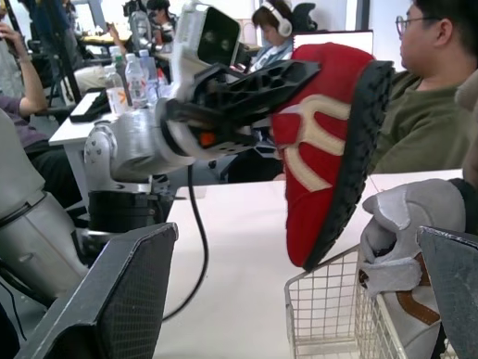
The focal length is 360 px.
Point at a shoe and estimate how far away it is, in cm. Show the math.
Position in the image: (325, 130)
Opposite edges: (288, 253), (347, 47)
Apparent size = √((347 - 288)² + (253 - 47)²) = 214 px
Real size ≈ 12.5 cm
Distance = focal length · real size / apparent size = 360 · 12.5 / 214 = 21.0 cm
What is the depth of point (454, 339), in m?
0.084
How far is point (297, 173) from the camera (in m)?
0.209
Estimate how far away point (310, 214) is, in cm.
21.3
